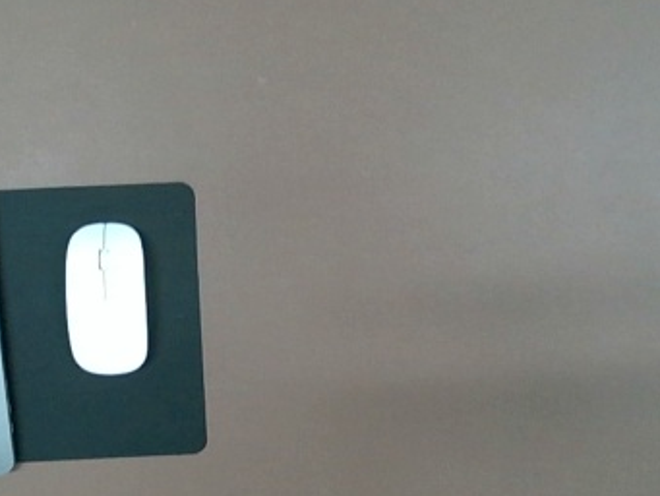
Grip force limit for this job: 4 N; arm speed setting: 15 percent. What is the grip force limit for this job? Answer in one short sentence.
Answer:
The grip force limit is 4 N.
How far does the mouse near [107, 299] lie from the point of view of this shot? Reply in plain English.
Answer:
Approximately 550 mm.
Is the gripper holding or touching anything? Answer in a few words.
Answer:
Nothing; no gripper is visible.
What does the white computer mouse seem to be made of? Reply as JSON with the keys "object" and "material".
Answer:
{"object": "white computer mouse", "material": "plastic"}
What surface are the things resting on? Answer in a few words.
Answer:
A plain brownish-grey surface.
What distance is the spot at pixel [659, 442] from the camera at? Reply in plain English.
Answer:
Its depth is about 613 mm.
